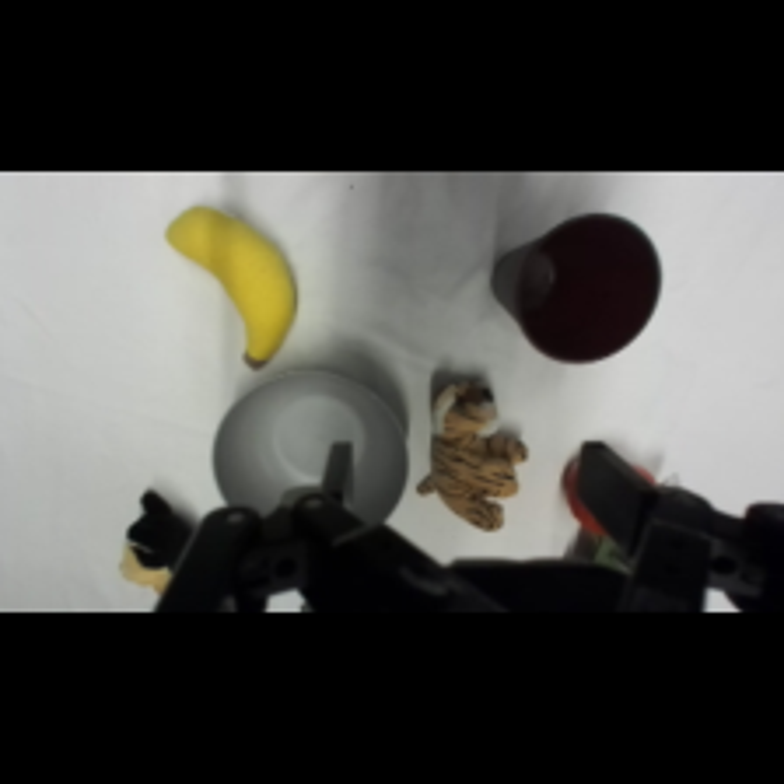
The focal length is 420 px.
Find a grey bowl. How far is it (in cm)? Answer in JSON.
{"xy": [306, 439], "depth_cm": 43.2}
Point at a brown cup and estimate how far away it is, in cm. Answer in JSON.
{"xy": [586, 285], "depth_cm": 34.4}
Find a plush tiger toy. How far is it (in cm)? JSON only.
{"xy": [470, 453], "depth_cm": 39.0}
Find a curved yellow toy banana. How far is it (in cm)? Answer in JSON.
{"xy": [239, 281], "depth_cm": 35.3}
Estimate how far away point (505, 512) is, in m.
0.47
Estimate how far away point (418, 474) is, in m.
0.45
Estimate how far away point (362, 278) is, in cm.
39.2
